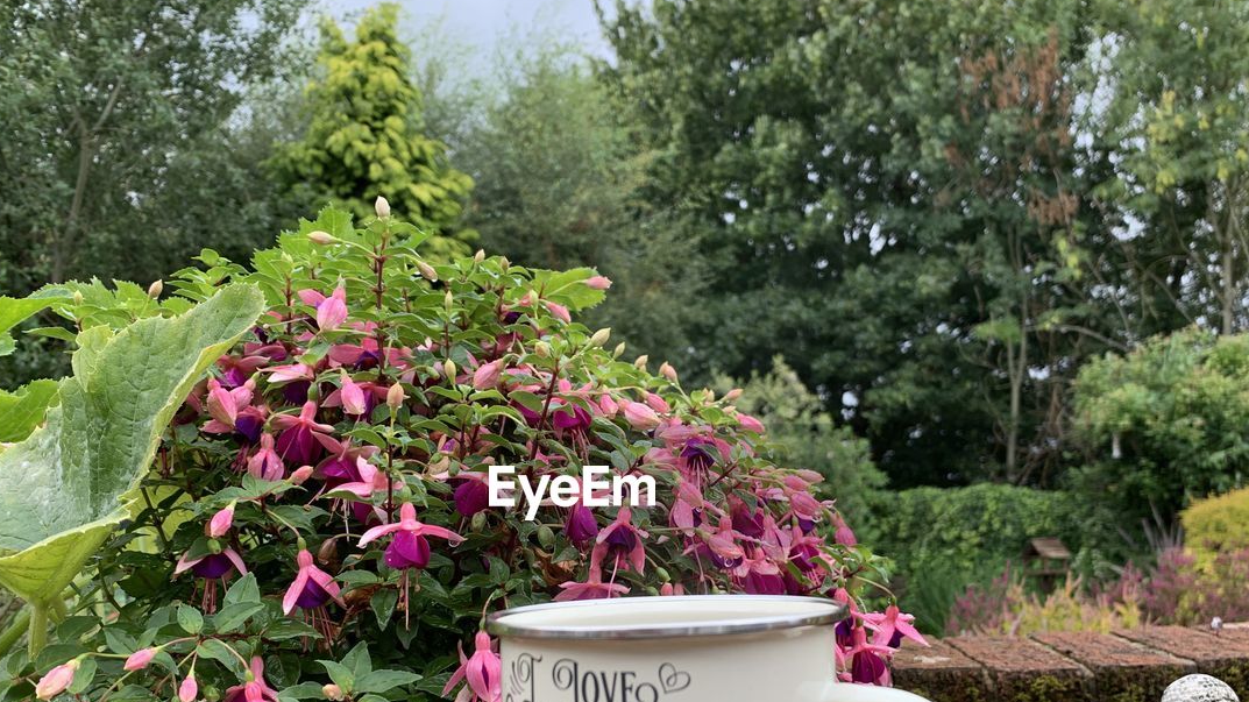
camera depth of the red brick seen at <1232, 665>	0.76 m
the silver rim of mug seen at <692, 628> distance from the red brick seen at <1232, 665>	0.52 m
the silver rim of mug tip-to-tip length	0.10 m
